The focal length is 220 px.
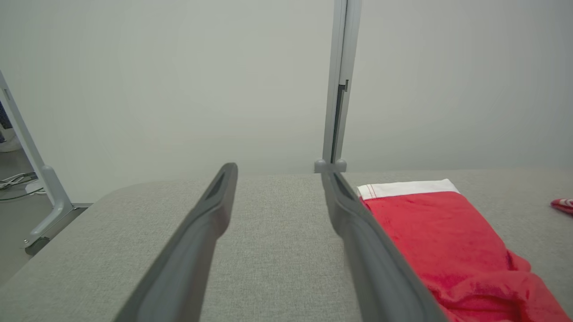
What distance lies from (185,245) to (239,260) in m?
0.213

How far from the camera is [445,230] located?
0.215 meters

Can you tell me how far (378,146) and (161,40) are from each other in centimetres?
71.5

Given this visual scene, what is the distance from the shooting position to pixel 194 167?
0.756m

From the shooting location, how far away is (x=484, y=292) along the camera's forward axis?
0.525 ft

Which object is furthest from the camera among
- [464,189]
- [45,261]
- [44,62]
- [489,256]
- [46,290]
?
[44,62]

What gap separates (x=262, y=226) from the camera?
30.2 cm

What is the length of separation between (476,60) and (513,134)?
0.316 meters

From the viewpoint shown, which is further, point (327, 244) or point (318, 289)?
point (327, 244)

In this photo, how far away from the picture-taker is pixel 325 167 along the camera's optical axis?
2.453 feet

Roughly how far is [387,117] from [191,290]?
0.726 metres

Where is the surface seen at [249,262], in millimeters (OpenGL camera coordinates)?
(-40, -122, -250)

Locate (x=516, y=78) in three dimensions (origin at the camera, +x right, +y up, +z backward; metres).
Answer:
(0.692, 0.231, -0.616)

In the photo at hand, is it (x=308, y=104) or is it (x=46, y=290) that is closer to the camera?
(x=46, y=290)

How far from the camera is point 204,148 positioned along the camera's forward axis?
72.4cm

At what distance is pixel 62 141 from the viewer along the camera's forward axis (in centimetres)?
70.8

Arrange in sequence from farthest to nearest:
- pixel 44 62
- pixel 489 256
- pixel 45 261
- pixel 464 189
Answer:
pixel 44 62
pixel 464 189
pixel 45 261
pixel 489 256

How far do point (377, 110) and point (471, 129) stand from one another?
12.87 inches

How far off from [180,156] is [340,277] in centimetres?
66.4

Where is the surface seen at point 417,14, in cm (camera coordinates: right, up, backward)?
(34.5, 36.6, -55.0)

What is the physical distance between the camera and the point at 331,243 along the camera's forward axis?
27.0cm

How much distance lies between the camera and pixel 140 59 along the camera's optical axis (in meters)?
0.599
